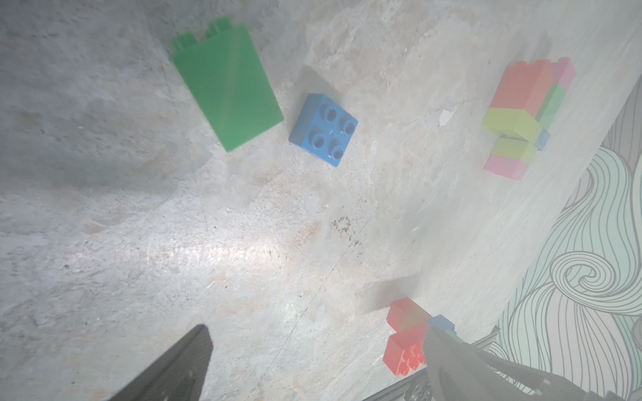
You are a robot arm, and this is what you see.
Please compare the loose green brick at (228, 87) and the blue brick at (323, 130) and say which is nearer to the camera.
loose green brick
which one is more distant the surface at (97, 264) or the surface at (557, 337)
surface at (557, 337)
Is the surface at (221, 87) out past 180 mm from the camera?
no
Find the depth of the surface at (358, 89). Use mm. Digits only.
161
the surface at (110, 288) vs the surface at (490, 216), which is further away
surface at (490, 216)
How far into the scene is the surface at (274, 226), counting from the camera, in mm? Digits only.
167
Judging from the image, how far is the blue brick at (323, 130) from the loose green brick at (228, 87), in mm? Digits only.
60
